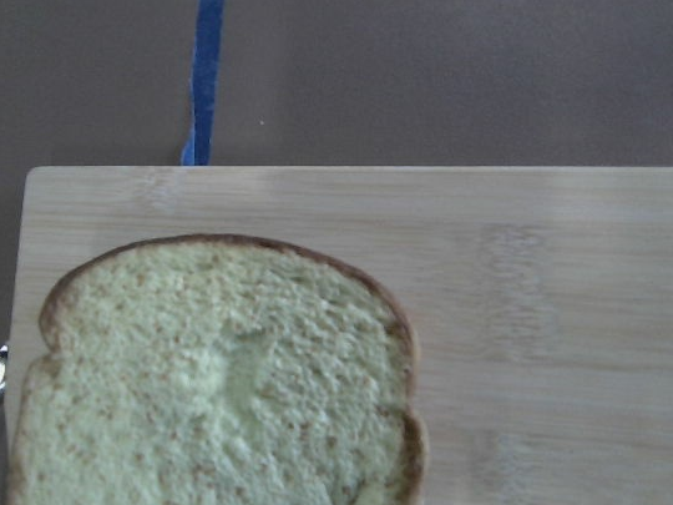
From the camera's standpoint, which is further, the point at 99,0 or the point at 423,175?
the point at 99,0

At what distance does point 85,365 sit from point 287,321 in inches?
2.25

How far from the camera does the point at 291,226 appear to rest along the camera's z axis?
0.589 ft

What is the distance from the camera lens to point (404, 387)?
5.80 inches

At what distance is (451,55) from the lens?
19.2cm

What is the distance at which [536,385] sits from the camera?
0.16 m

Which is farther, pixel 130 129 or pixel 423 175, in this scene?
pixel 130 129

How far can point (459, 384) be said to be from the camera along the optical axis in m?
0.17

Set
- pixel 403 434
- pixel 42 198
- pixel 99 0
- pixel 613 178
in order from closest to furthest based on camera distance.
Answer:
pixel 403 434
pixel 613 178
pixel 42 198
pixel 99 0

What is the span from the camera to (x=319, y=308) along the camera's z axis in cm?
15.3

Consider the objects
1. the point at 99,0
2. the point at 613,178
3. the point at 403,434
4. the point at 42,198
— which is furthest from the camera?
the point at 99,0

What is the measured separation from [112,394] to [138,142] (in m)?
0.10

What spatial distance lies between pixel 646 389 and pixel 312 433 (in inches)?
3.62

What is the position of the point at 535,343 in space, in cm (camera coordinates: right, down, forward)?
(5.6, 2.6, 16.5)

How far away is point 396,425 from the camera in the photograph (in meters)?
0.15

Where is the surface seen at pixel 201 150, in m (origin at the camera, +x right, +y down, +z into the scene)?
(-0.048, -0.036, 0.203)

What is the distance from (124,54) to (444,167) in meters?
0.13

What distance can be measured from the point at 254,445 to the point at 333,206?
0.242ft

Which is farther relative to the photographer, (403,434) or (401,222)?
(401,222)

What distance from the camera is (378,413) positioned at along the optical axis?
0.481 ft

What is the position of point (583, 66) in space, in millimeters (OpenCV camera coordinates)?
(78, -59, 185)

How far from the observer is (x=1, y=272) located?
212mm

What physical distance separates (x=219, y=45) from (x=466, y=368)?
0.458ft
